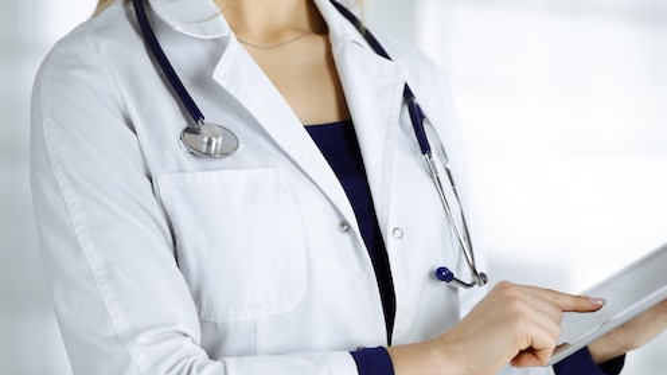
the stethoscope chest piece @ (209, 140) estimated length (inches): 1.8
